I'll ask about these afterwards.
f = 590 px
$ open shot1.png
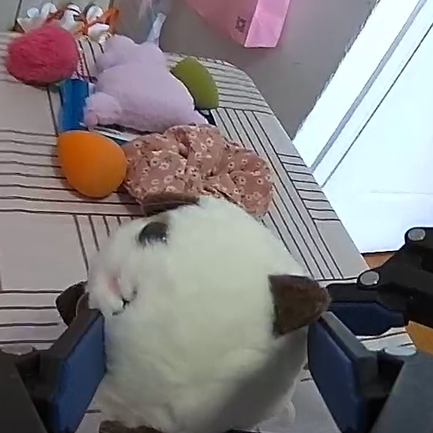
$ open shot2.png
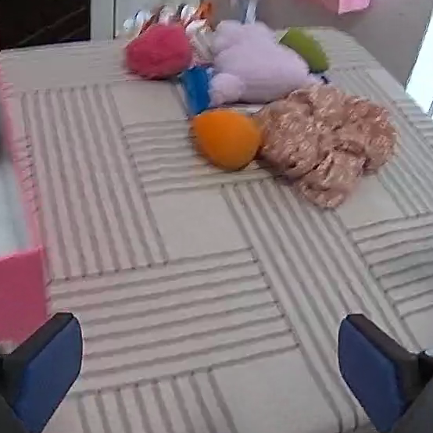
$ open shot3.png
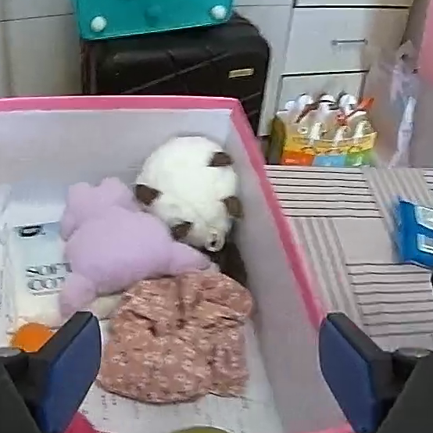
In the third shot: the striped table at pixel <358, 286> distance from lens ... 46.4cm.
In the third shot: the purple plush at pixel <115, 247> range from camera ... 39.8cm.
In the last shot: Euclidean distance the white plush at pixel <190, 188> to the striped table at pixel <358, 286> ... 16.3cm.
